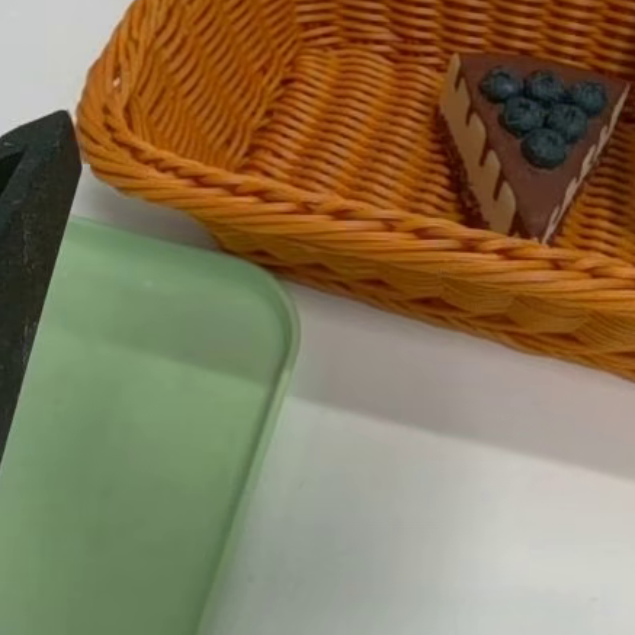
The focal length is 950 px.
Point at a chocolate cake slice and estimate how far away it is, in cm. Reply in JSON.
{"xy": [529, 112], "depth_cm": 34.0}
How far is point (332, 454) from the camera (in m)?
0.32
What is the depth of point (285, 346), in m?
0.34
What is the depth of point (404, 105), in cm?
41.6
